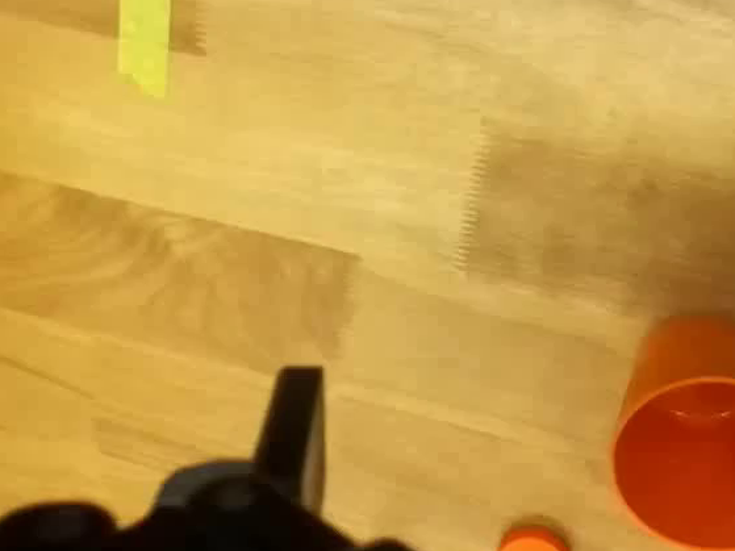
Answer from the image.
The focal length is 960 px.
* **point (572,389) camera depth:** 17.8 in
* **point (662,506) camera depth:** 15.1 in
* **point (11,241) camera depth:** 19.8 in
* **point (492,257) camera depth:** 17.2 in
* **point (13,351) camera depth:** 20.9 in
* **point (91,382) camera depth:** 20.6 in
